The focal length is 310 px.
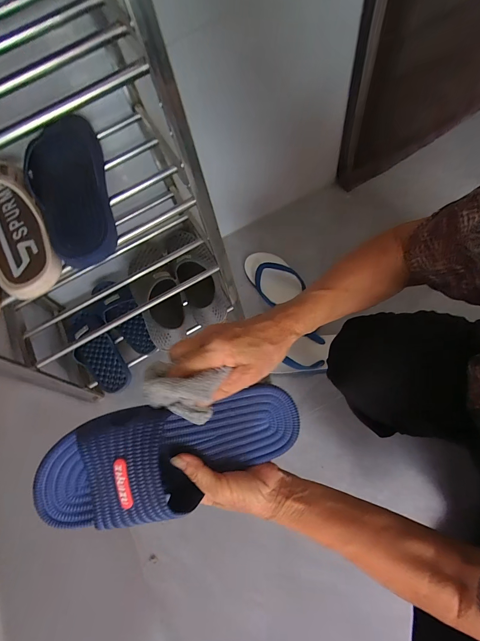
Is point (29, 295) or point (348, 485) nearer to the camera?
point (29, 295)

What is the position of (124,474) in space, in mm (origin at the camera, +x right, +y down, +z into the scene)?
(-100, 135, 248)

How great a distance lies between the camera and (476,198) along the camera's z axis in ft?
0.867

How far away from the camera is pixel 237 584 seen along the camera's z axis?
513mm

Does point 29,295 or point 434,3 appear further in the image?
point 434,3

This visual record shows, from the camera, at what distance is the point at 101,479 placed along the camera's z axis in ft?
0.842

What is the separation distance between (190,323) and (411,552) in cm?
62.1

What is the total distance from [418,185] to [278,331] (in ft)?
3.295

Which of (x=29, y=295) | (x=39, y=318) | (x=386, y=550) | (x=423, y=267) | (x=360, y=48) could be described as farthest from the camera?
(x=360, y=48)

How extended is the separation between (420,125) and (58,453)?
1.098 meters

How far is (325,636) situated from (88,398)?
65.2 cm

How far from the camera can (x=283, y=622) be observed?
0.471 m

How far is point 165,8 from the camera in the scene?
536 mm

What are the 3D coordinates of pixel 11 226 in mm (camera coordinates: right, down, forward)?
(-306, -118, 441)

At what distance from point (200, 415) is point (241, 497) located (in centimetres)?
8.9

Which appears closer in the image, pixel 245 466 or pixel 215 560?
pixel 245 466

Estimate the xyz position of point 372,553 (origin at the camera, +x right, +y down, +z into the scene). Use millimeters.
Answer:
(123, 217, 249)

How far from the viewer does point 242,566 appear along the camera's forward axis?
0.530 m

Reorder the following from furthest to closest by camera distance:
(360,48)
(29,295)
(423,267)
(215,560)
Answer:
1. (360,48)
2. (215,560)
3. (29,295)
4. (423,267)

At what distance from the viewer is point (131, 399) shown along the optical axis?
0.728 meters

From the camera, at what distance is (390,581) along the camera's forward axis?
0.787 ft

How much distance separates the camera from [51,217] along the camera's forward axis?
16.83 inches

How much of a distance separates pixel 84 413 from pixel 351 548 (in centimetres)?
59.6
